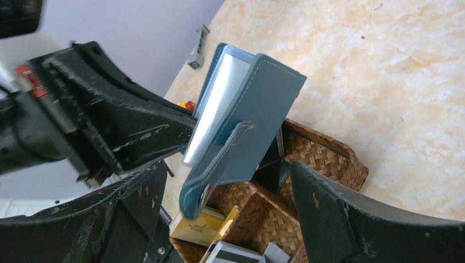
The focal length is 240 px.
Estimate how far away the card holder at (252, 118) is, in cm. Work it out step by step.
True size: about 11.6 cm
Edge pixels: (192, 219), (282, 64)
Apparent size = sqrt((282 - 192)^2 + (219 - 64)^2) = 179 px
Distance from the camera = focal length * true size / apparent size = 240 * 11.6 / 179 = 15.6 cm
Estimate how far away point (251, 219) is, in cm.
36.1
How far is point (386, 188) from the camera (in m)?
0.309
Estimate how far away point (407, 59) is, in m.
0.354
